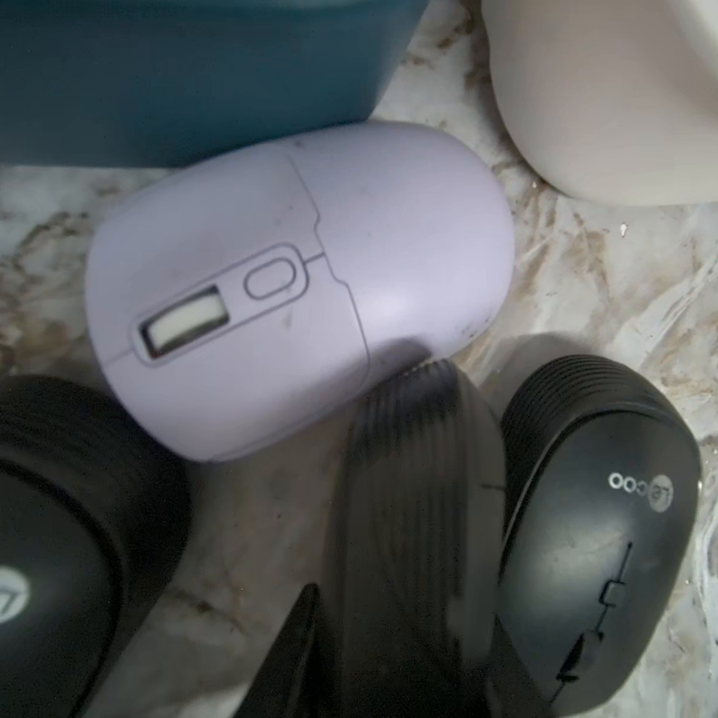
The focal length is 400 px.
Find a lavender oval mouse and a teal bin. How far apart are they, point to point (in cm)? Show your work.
Lavender oval mouse: pixel (313, 262), depth ≈ 7.7 cm
Teal bin: pixel (102, 83), depth ≈ 6.3 cm
Offset across the image ≈ 3.8 cm
Depth offset = 7.7 − 6.3 = 1.4 cm
Total distance = √(offset across the image² + depth offset²) = √(3.8² + 1.4²) = 4.0 cm
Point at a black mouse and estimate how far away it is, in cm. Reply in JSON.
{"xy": [604, 469], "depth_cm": 10.3}
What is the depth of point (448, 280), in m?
0.091
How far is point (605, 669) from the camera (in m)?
0.111
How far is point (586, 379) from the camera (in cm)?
10.9
